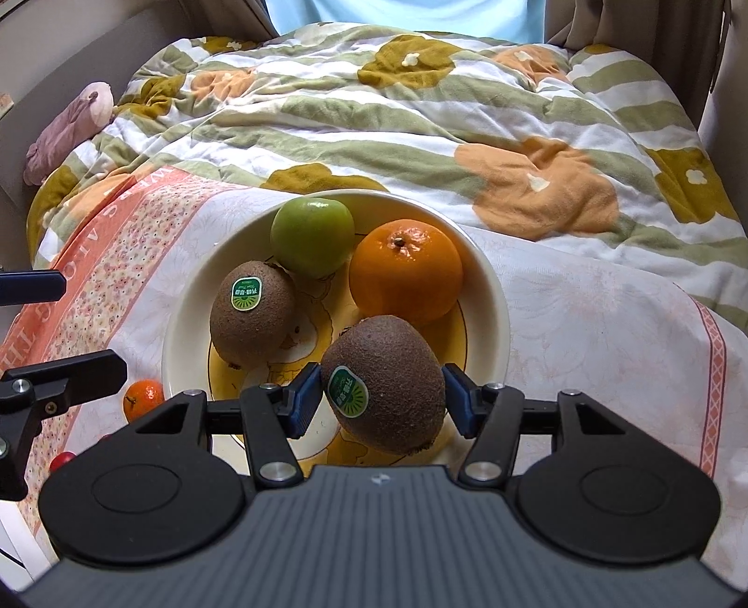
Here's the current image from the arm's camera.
To grasp the kiwi seen at (383, 379), the gripper must open about 4 cm.
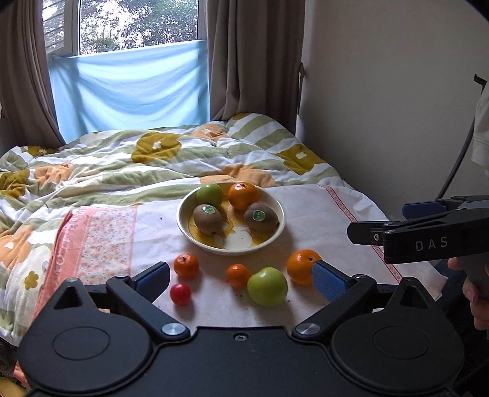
To grasp the green apple seen at (267, 285), the gripper must open about 5 cm.
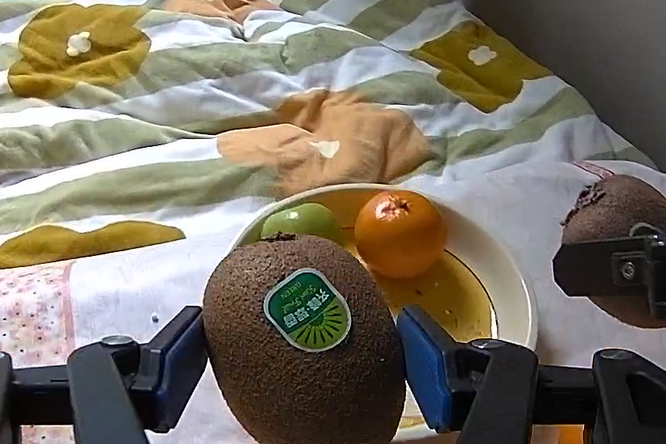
To grasp the green sticker seen at (306, 309), the gripper must open about 2 cm.
